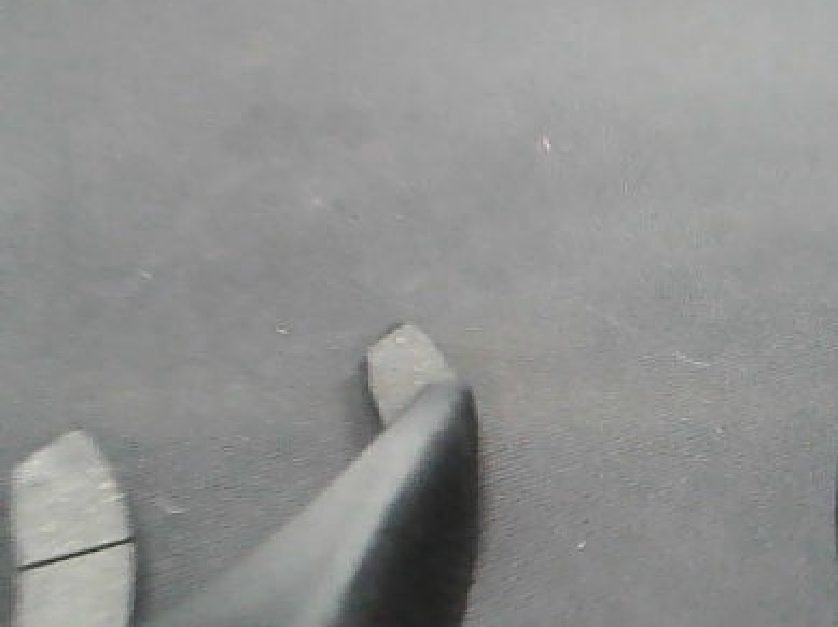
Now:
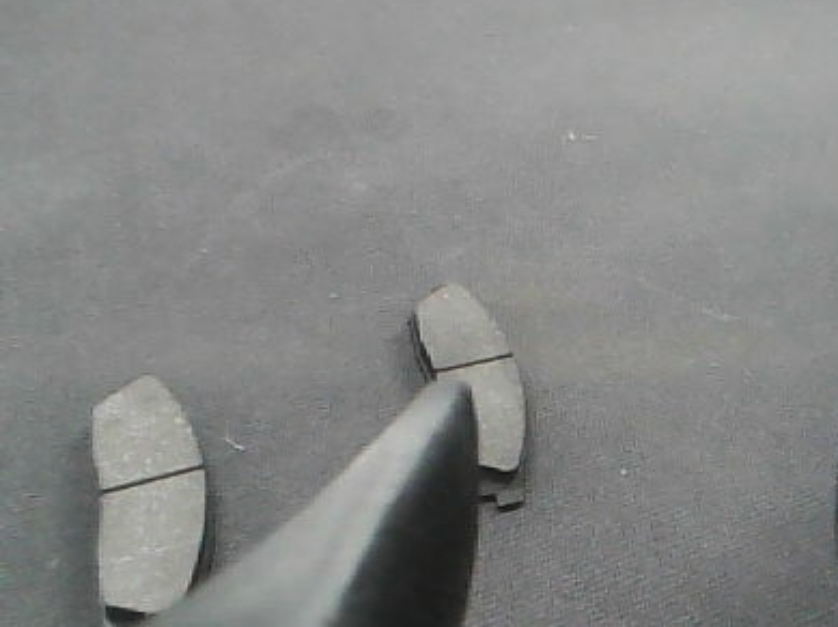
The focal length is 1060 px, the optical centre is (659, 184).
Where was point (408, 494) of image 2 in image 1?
on the gripper
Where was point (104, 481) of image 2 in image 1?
[23, 556]
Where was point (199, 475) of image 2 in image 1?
[127, 549]
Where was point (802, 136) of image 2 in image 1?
[792, 149]
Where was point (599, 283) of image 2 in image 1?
[568, 321]
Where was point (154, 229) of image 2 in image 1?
[92, 247]
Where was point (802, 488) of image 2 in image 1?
[768, 567]
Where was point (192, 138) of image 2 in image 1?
[139, 139]
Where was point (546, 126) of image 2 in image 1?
[520, 131]
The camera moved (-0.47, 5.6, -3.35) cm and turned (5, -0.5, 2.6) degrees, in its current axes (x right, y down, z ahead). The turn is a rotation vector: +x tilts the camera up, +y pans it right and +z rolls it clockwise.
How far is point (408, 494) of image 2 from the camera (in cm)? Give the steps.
Same point in image 1: it moves with the camera, so can't triangulate
Estimated depth ~ 9.8 cm
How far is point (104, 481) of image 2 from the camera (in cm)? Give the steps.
Same point in image 1: (23, 556)
Lens distortion: small
With the camera's turn undone = (23, 556) rotated by (-5, 0.5, -2.6) degrees = (33, 691)
Disparity in y = 691 - 481 = 210 px
Pixels from centre = 691 - 184 = 507 px
Depth = (focal length * move down - pixels from centre * move ahead) / disparity = (1060 * 5.6 - 507 * (-3.35)) / 210 = (5936 - (-1698.45)) / 210 = 7634.45 / 210 = 36.4 cm
